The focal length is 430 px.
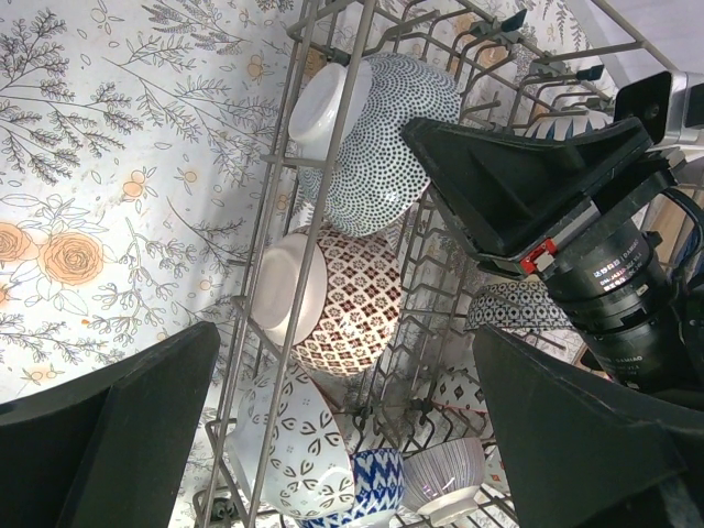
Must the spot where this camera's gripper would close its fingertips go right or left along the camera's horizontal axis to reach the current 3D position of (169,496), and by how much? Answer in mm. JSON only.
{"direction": "left", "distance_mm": 44}

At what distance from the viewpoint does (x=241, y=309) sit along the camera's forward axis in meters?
0.370

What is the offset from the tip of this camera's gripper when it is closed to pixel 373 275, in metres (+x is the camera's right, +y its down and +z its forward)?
(0.017, -0.015, 0.118)

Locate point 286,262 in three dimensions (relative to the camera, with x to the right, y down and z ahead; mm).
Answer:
(-40, -5, 265)

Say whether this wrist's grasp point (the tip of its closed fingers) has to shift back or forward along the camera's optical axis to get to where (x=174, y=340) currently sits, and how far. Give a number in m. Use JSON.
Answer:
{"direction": "back", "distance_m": 0.028}

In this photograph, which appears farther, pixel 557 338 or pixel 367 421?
pixel 557 338

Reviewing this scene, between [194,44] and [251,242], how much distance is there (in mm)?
155

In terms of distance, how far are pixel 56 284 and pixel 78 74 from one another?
14.6cm

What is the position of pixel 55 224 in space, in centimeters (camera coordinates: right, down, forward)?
(-20.7, -3.2, 30.2)

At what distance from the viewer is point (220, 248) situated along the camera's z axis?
1.186ft

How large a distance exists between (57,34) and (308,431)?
0.299m

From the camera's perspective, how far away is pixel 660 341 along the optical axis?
0.734 ft

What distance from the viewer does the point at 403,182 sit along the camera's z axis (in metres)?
0.248

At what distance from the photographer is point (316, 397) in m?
0.273

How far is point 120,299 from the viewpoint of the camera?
1.098ft

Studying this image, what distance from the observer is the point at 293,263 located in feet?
0.857

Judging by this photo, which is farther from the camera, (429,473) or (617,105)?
(429,473)

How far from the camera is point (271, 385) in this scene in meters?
0.288

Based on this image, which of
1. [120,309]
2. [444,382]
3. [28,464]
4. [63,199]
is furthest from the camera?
[444,382]

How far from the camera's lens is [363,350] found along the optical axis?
273 millimetres

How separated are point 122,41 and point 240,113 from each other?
9.0 centimetres

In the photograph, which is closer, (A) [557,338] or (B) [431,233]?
(B) [431,233]

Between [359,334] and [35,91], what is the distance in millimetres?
260

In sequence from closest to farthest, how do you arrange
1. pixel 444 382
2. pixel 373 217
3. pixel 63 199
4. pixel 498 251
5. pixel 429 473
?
pixel 498 251 → pixel 373 217 → pixel 63 199 → pixel 429 473 → pixel 444 382

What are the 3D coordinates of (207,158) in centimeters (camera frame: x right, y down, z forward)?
(-11.3, -8.7, 33.9)

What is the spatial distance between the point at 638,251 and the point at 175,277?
1.045 ft

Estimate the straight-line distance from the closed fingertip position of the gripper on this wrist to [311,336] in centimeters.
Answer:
12.3
